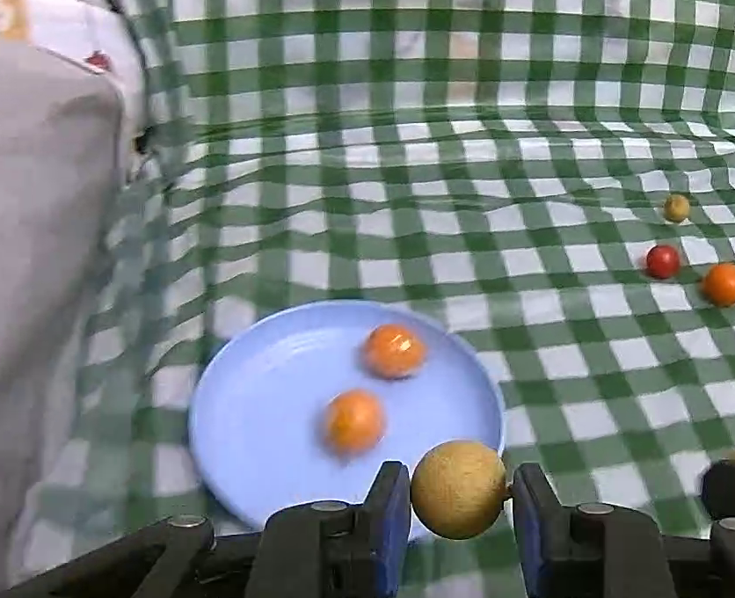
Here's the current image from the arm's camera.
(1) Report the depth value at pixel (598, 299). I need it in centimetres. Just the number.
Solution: 52.3
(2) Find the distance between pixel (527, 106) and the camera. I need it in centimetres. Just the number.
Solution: 74.3
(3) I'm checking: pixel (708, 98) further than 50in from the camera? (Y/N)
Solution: N
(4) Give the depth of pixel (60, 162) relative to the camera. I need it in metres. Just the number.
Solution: 0.469
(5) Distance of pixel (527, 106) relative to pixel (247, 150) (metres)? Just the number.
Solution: 0.330
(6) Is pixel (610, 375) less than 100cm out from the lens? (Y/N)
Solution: Y
